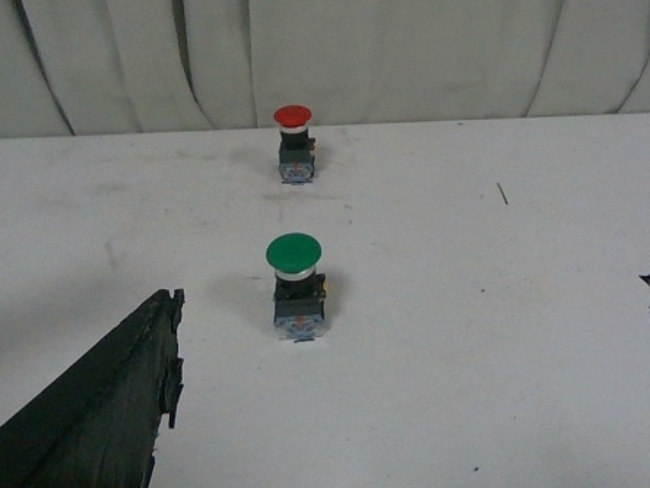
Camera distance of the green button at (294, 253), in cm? about 40.0cm
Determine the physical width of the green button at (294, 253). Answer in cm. about 3.7cm
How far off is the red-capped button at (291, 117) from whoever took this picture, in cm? about 58.4cm
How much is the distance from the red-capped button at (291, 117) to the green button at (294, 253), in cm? about 21.3cm
